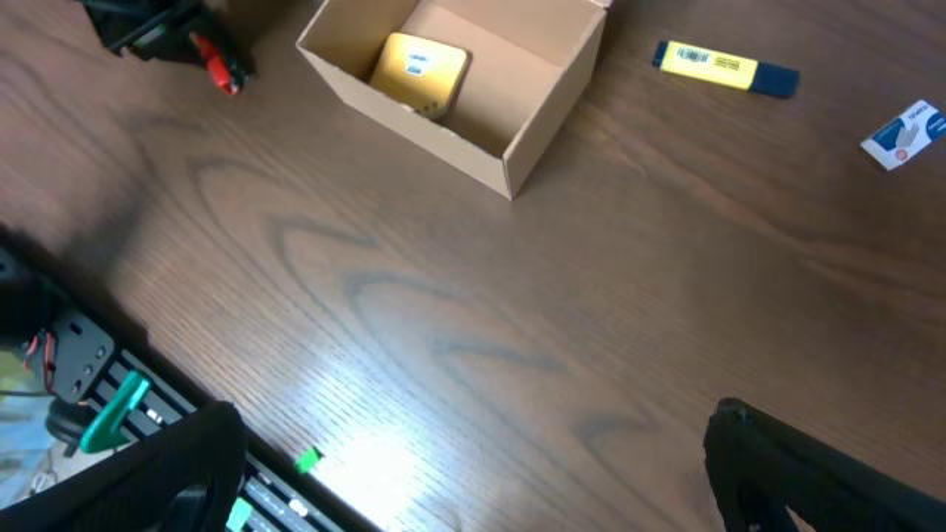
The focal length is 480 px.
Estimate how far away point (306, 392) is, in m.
0.428
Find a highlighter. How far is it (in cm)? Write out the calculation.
Location: (725, 68)
Opposite edges: (656, 53), (796, 86)
Span in the image = sqrt((796 - 656)**2 + (86 - 53)**2) = 144 px
Actual span ~ 11.5 cm
Distance from the camera = focal length * actual span / span in the image = 480 * 11.5 / 144 = 38.3 cm
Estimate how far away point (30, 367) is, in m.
0.421
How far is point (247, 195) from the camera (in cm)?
46.4
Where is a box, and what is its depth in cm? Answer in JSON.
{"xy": [529, 39], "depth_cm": 42.2}
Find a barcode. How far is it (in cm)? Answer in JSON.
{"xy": [688, 53], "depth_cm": 41.0}
